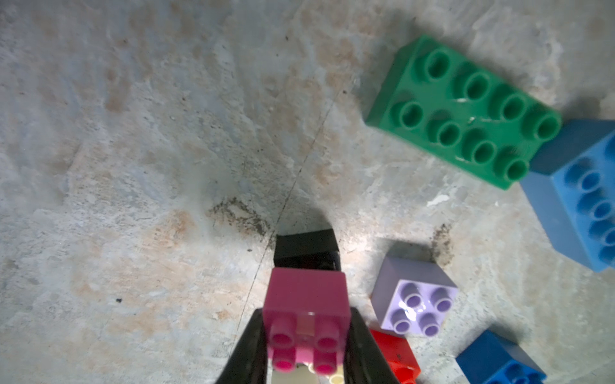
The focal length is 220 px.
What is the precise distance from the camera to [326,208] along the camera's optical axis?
0.377 feet

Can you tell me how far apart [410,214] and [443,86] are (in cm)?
6.0

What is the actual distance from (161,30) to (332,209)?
0.347 ft

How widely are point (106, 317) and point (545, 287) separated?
276mm

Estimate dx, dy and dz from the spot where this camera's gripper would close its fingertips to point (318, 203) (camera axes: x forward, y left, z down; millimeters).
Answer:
(19, -8, -46)

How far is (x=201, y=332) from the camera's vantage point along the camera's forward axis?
143 millimetres

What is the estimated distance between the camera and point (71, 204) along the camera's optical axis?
112 millimetres

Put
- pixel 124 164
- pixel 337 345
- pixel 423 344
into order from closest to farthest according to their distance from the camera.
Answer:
1. pixel 337 345
2. pixel 124 164
3. pixel 423 344

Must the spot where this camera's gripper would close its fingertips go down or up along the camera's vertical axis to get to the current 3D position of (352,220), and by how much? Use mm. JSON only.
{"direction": "up", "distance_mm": 38}

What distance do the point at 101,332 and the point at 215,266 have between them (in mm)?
94

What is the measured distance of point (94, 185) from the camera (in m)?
0.109

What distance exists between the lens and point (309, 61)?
93 mm

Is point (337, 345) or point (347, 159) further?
point (347, 159)

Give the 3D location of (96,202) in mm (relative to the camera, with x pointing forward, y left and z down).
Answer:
(112, 108, 3)

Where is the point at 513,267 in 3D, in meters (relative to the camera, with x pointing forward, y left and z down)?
(0.127, -0.124, 0.040)

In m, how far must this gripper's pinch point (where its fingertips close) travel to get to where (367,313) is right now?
0.063

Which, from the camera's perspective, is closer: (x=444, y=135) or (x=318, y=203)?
(x=444, y=135)

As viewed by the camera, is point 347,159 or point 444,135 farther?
point 347,159

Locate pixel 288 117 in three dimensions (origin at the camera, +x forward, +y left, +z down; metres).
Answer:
(0.100, 0.007, -0.034)

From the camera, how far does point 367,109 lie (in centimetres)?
10.0

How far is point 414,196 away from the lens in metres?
0.113

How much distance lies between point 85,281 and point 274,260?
0.394 feet

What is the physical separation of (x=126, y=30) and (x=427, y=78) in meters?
0.120

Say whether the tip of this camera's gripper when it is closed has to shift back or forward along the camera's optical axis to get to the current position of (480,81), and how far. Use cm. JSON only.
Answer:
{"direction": "back", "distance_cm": 1.7}

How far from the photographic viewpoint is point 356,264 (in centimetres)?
12.6

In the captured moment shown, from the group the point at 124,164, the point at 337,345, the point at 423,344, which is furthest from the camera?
the point at 423,344

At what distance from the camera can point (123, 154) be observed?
0.105 m
